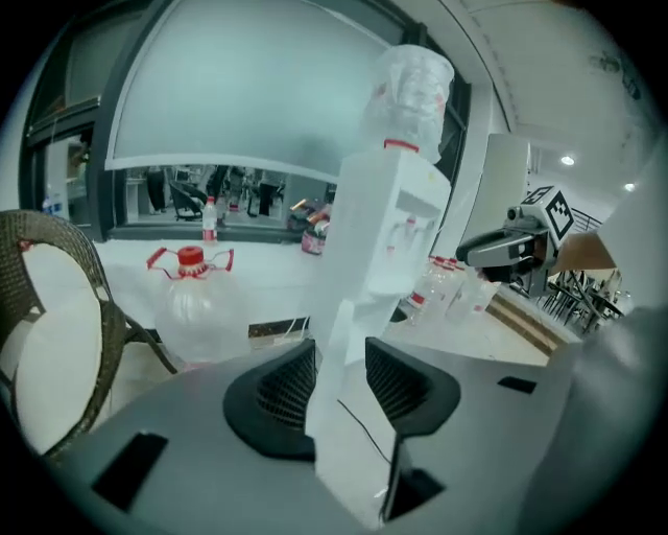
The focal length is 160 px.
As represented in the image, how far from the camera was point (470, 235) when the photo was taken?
4.023 feet

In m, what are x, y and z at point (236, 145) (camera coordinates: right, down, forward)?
(-0.473, -0.575, 0.578)

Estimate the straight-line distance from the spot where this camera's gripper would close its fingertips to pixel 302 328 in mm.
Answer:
734

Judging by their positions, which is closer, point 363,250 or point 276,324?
point 363,250

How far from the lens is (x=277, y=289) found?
2.114 ft

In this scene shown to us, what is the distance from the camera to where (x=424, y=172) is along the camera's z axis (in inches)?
13.94

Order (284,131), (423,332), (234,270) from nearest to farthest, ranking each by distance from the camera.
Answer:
(234,270)
(284,131)
(423,332)

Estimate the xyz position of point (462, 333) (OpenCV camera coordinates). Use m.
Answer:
(1.056, 0.567, 1.029)

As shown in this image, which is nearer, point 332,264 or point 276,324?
point 332,264

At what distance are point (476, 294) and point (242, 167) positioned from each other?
72.50 inches

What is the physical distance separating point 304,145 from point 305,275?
691 mm

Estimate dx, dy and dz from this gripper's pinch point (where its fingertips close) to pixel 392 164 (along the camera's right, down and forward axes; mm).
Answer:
(132, -295, 219)

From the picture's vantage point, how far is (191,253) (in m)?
0.299

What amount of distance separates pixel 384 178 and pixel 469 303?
1341 mm

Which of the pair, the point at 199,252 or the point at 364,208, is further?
the point at 364,208

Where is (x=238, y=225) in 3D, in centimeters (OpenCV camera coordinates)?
(-56.3, -23.5, 82.6)

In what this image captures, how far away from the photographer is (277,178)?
813 millimetres

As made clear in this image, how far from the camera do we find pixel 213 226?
0.586 metres

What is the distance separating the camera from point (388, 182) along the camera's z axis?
0.346 metres

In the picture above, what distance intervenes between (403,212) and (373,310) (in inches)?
19.10

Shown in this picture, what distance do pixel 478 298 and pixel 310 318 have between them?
1305 mm

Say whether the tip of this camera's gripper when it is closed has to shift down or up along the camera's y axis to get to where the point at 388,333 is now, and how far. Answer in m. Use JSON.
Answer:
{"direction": "down", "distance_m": 0.310}

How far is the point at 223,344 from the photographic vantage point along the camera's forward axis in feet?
1.119

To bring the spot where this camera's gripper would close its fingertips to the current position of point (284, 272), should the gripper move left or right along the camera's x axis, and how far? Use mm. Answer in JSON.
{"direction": "left", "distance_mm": 216}

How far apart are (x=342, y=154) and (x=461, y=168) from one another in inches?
53.50

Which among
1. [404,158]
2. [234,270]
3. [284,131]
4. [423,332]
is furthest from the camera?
[423,332]

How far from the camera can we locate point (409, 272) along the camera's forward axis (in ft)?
1.877
